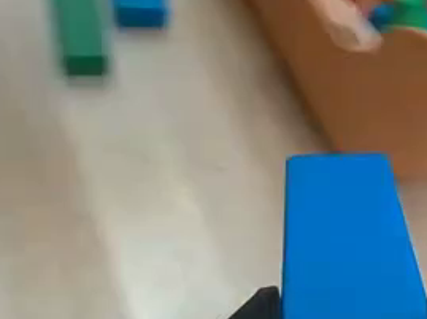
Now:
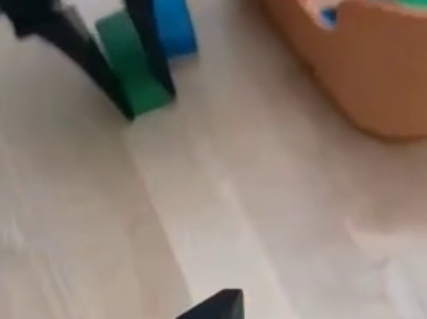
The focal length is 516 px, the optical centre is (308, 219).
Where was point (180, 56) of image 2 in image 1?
[141, 28]
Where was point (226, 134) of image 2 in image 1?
[189, 132]
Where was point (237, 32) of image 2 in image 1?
[212, 18]
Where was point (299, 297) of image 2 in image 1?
out of view
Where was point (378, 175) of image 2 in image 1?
hidden
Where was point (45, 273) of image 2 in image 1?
out of view
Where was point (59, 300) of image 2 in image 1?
out of view
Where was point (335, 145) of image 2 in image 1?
hidden
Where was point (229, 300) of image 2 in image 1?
on the gripper
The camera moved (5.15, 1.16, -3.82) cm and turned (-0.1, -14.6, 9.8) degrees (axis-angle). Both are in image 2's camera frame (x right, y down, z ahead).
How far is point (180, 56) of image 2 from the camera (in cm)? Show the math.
Same point in image 1: (141, 28)
Lens distortion: small
With the camera's turn undone = (141, 28) rotated by (0.1, 14.6, -9.8) degrees = (249, 56)
Shift in x = 249 - 180 = 69 px
Pixels from centre = 249 - 308 = -59 px
Depth = (focal length * move right - pixels from centre * move ahead) / shift = (516 * 5.15 - (-59) * (-3.82)) / 69 = (2657.4 - 225.38) / 69 = 2432.02 / 69 = 35.2 cm
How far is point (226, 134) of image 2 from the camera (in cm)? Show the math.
Same point in image 1: (189, 132)
Lens distortion: small
With the camera's turn undone = (189, 132) rotated by (0.1, 14.6, -9.8) degrees = (309, 143)
Shift in x = 309 - 226 = 83 px
Pixels from centre = 309 - 308 = 1 px
Depth = (focal length * move right - pixels from centre * move ahead) / shift = (516 * 5.15 - 1 * (-3.82)) / 83 = (2657.4 - (-3.82)) / 83 = 2661.22 / 83 = 32.1 cm
